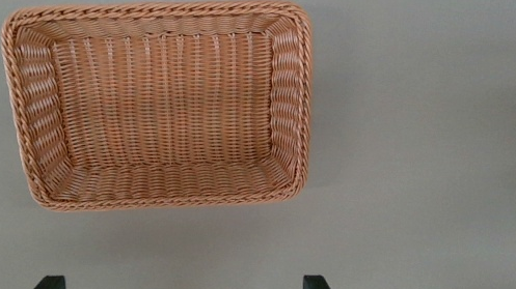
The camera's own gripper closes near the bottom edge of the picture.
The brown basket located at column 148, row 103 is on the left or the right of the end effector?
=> Left
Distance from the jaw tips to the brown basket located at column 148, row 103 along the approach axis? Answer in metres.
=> 0.37 m
